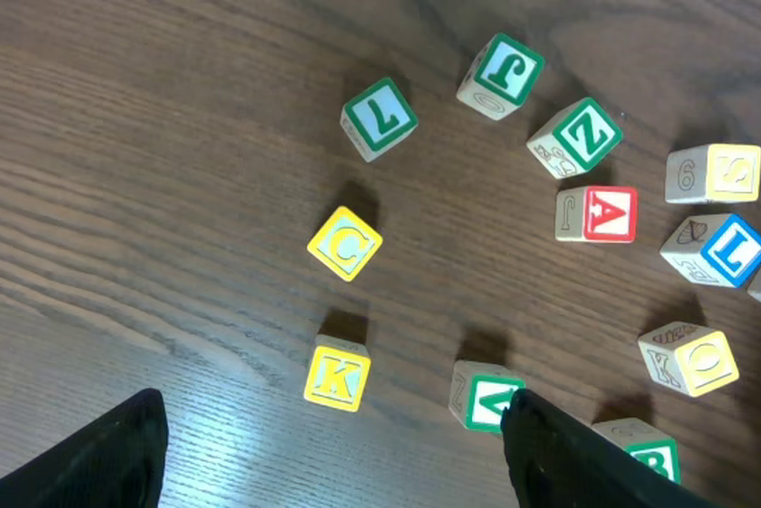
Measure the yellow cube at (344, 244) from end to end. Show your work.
Real size ≈ 3.0 cm
Opposite edges: (327, 266), (363, 221)
Size in the image = sqrt((363 - 327)^2 + (266 - 221)^2) = 58 px
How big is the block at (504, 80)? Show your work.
Real size ≈ 3.5 cm
Opposite edges: (472, 62), (529, 94)
Size in the image = sqrt((529 - 472)^2 + (94 - 62)^2) = 65 px
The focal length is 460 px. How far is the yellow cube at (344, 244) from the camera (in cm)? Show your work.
Depth = focal length * real size / size in the image = 460 * 3.0 / 58 = 23.8 cm
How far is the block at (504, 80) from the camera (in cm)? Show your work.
Depth = focal length * real size / size in the image = 460 * 3.5 / 65 = 24.8 cm
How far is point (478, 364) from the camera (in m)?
0.266
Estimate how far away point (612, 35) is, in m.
0.275
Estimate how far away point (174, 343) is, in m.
0.269
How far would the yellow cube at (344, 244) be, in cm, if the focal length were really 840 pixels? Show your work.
Depth = focal length * real size / size in the image = 840 * 3.0 / 58 = 43.4 cm
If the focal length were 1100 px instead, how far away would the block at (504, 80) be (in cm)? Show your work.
Depth = focal length * real size / size in the image = 1100 * 3.5 / 65 = 59.2 cm
